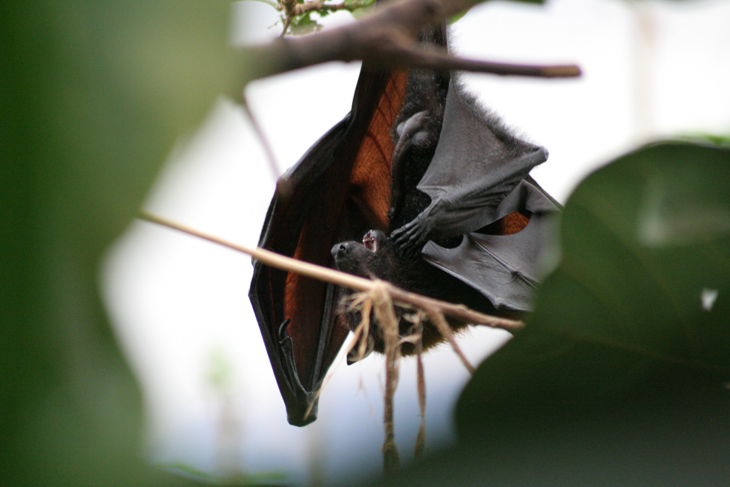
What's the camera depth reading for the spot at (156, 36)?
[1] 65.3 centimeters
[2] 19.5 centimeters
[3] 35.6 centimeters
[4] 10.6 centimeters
3
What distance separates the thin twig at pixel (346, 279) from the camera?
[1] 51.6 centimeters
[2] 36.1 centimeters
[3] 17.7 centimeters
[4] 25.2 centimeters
1
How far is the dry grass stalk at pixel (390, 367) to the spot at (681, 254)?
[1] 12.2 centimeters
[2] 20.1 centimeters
2
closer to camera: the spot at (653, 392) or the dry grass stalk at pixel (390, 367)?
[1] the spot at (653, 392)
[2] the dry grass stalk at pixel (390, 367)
1
